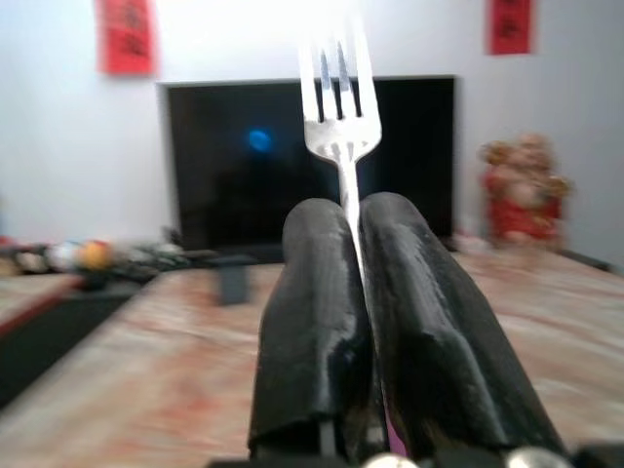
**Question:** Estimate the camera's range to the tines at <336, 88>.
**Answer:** 12.4 cm

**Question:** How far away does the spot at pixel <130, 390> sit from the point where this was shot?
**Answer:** 41.1 cm

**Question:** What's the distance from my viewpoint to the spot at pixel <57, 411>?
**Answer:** 38.0 cm

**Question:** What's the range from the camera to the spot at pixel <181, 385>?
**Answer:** 41.8 cm

